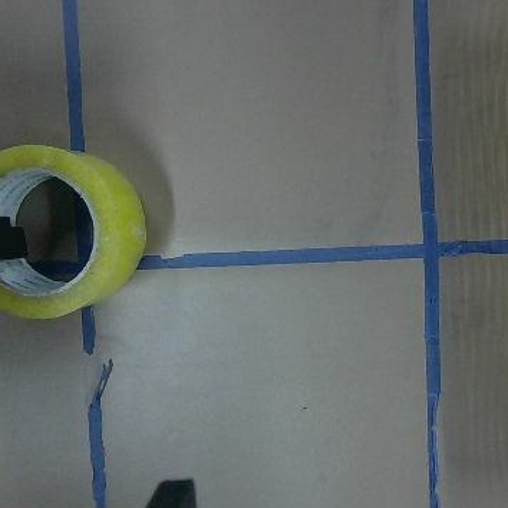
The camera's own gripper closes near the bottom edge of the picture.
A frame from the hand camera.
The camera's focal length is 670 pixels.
Q: Tell me which way, left or right, the TCP should go for the tape at x=3, y=178.
A: left
Q: Looking down the gripper's axis, how far ahead of the tips is the tape at x=3, y=178? (Unit: centimetres) A rough figure will do.
A: 27
Q: In camera terms, does the TCP go up or down to point at the tape at x=3, y=178?
A: up
